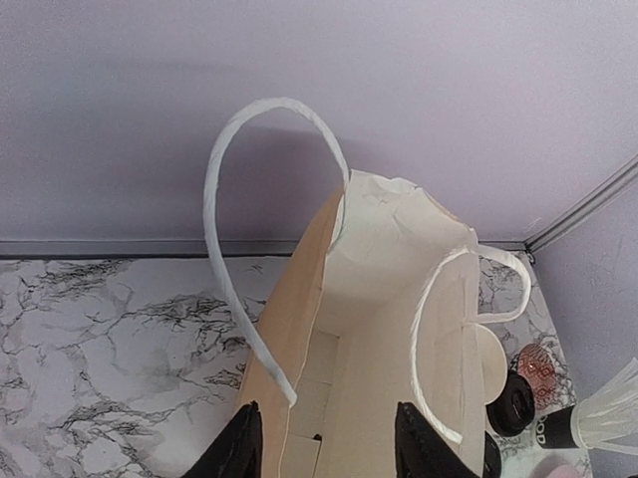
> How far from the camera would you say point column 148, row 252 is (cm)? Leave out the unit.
40.3
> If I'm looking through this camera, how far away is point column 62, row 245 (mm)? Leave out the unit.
356
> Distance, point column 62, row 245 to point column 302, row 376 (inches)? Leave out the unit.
14.4
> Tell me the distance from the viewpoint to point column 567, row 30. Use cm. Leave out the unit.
23.4
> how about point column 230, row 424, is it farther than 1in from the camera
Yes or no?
Yes.
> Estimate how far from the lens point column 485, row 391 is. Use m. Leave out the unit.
0.302
